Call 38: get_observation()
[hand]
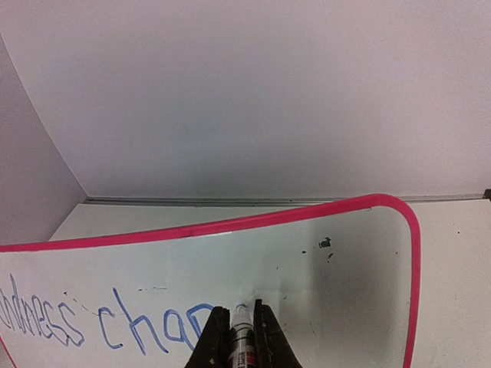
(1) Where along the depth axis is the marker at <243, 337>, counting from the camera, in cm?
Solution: I'd estimate 7.0 cm.
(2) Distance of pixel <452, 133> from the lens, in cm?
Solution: About 35.0 cm.
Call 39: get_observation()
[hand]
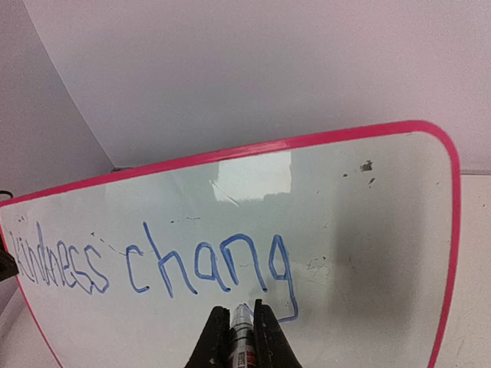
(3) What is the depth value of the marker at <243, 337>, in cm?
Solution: Looks like 7.0 cm.
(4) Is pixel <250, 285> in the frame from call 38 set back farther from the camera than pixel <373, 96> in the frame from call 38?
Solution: no
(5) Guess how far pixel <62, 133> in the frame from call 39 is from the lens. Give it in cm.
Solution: About 68.2 cm from the camera.
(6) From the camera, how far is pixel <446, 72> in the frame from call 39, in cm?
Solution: It's roughly 30.6 cm from the lens.
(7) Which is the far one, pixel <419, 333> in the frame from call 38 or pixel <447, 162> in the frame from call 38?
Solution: The more distant is pixel <447, 162> in the frame from call 38.
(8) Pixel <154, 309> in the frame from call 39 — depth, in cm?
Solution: Its depth is about 17.9 cm.
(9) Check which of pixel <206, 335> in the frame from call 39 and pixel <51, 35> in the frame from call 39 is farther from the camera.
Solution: The more distant is pixel <51, 35> in the frame from call 39.
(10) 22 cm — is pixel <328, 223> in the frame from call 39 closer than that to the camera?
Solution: yes
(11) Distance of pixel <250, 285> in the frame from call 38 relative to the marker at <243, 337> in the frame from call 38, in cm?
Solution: Close to 7.6 cm.
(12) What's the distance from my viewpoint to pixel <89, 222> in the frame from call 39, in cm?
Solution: Roughly 18.4 cm.
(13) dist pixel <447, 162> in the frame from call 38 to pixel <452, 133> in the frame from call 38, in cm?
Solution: Looks like 6.2 cm.
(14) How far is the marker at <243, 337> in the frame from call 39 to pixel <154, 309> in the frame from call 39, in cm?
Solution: About 13.7 cm, straight-line.
